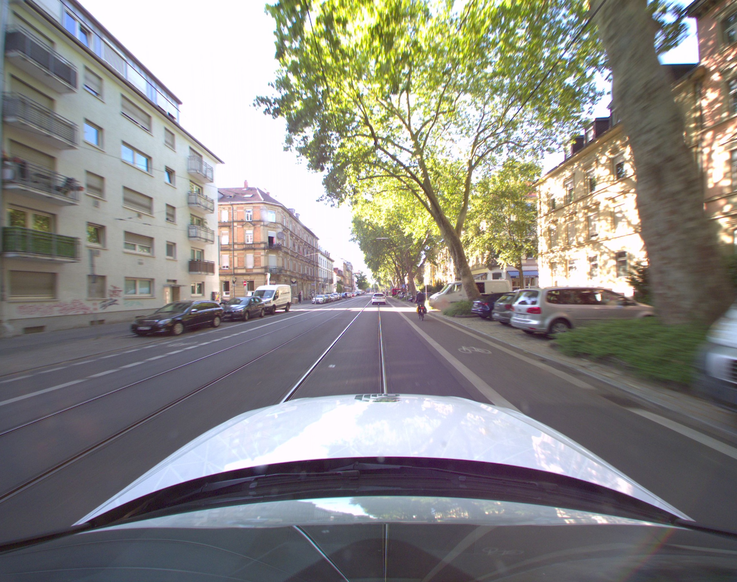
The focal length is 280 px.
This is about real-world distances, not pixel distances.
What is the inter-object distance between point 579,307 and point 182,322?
50.1 ft

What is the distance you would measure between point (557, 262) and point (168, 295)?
1320 inches

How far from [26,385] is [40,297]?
11.1 metres

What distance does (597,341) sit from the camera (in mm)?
5731

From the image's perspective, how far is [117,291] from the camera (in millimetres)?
15965

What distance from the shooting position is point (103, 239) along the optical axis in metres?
15.3

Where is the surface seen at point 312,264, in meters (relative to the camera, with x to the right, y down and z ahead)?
(-14.01, -5.69, 63.62)

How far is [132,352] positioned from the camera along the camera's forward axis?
27.8 ft

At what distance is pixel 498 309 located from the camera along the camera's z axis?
38.6 ft

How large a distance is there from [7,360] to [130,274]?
10860mm

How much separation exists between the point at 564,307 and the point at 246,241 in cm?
4187

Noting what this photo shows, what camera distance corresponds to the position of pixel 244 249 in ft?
133

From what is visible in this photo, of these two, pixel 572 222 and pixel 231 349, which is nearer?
pixel 231 349

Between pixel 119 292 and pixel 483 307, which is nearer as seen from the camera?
pixel 483 307

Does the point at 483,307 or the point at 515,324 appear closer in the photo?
the point at 515,324

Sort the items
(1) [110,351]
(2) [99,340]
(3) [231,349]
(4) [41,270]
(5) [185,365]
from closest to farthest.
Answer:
(5) [185,365]
(3) [231,349]
(1) [110,351]
(2) [99,340]
(4) [41,270]

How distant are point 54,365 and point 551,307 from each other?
45.8ft

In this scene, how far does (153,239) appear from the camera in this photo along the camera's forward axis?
18.6 m

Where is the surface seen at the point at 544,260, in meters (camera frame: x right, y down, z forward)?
(17.40, -2.91, 28.08)

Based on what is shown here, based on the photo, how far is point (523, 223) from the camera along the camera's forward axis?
27755mm

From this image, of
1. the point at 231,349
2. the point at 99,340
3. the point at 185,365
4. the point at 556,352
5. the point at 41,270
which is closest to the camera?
the point at 185,365

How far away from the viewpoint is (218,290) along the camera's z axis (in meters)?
26.0

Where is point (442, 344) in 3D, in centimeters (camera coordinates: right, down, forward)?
(208, 164, 833)
